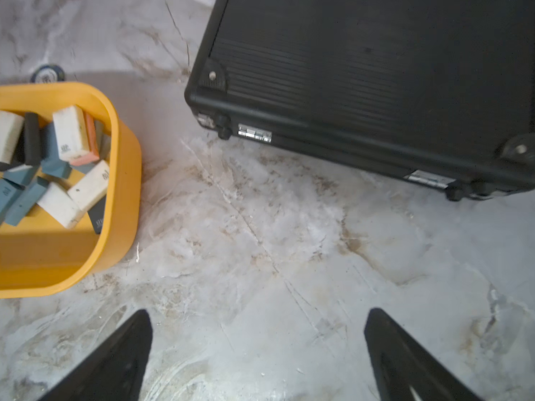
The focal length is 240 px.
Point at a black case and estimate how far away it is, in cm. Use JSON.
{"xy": [385, 72], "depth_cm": 20.4}
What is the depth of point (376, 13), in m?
0.21
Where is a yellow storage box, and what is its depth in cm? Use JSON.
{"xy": [29, 260], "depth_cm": 24.3}
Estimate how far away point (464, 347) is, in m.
0.22
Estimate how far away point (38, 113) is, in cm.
24.0
